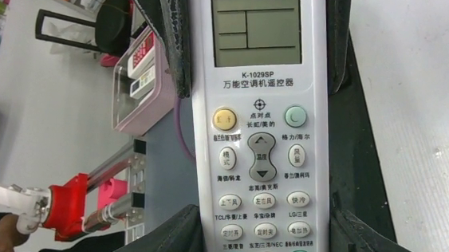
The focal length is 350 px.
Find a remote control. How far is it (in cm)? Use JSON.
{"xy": [257, 19], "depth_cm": 11.7}
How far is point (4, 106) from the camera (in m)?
2.110
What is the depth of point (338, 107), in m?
0.421
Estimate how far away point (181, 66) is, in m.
0.115
